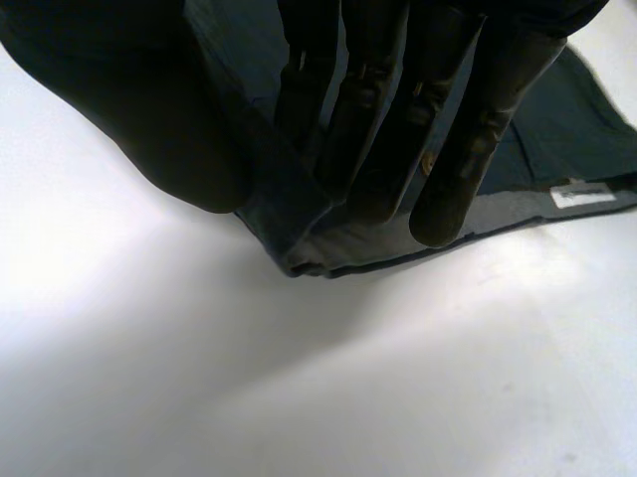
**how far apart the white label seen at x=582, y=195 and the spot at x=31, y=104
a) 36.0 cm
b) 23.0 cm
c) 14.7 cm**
a) 36.0 cm

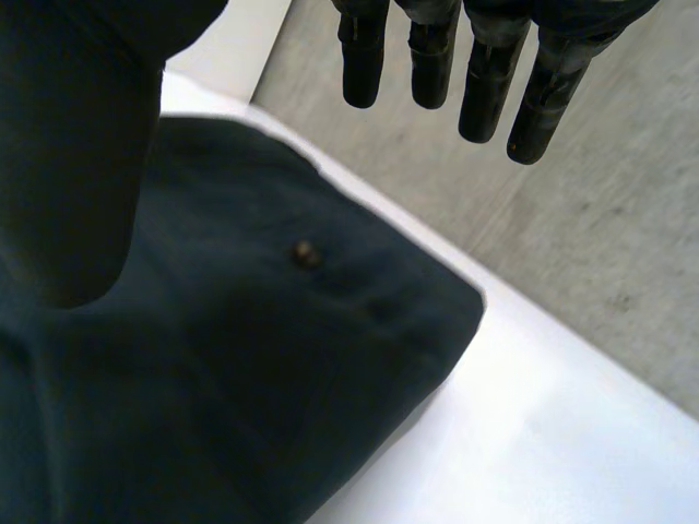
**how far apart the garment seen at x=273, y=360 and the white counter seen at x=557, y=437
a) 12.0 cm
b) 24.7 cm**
b) 24.7 cm

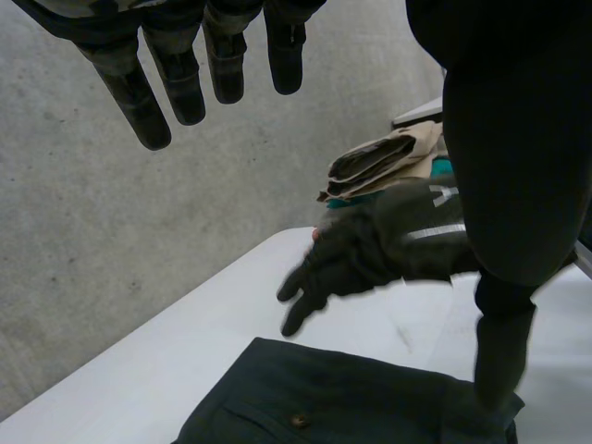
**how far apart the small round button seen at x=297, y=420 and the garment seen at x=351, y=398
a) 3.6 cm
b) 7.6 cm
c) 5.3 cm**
c) 5.3 cm

